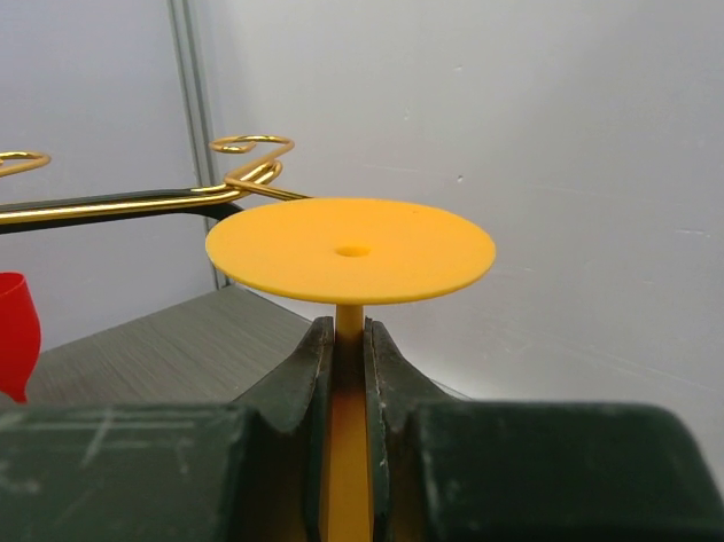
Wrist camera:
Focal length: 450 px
Find the depth of the stem seen at <349, 453>.
1. 1 cm
2. 5 cm
3. 11 cm
4. 3 cm
Answer: 3
Find the depth of the foot disc seen at <350, 249>.
1. 6 cm
2. 12 cm
Answer: 2
Find the depth of the point at <129, 40>.
1. 127 cm
2. 91 cm
3. 65 cm
Answer: 3
Find the depth of the point at <239, 254>.
1. 41 cm
2. 11 cm
3. 21 cm
Answer: 2
Find the depth of the point at <351, 383>.
1. 48 cm
2. 24 cm
3. 12 cm
4. 96 cm
Answer: 3
Find the depth of the point at <17, 392>.
1. 43 cm
2. 62 cm
3. 134 cm
4. 91 cm
Answer: 1
Give the depth of the point at <645, 198> relative to the camera.
1. 93 cm
2. 34 cm
3. 56 cm
4. 153 cm
Answer: 2
